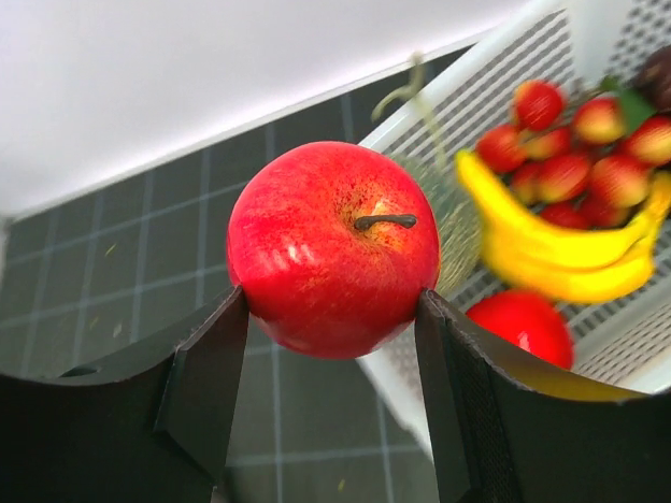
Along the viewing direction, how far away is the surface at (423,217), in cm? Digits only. 15.1
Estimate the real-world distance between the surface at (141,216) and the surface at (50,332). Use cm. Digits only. 21.2
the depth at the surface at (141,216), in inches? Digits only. 23.8
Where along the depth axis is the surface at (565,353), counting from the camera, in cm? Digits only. 27.8
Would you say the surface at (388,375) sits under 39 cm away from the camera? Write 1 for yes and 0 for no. 1
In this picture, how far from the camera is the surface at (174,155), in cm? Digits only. 62.0
